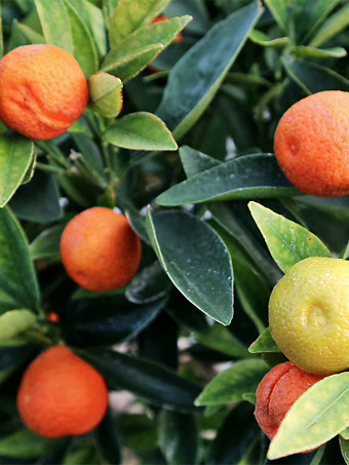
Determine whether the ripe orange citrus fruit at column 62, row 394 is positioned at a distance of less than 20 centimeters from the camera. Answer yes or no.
no
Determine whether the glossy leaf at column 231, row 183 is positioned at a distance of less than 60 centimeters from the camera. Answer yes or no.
yes
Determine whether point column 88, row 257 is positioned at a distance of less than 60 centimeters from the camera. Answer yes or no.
yes
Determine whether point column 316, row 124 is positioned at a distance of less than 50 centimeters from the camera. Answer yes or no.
yes
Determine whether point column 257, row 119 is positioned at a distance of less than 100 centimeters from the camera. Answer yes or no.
yes
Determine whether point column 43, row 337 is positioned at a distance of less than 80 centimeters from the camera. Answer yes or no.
yes
